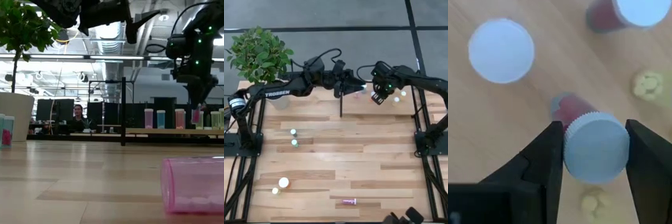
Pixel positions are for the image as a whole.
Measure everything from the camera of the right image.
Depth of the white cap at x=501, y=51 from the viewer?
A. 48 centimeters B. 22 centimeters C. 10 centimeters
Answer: C. 10 centimeters
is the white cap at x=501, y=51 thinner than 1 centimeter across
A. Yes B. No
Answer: B. No
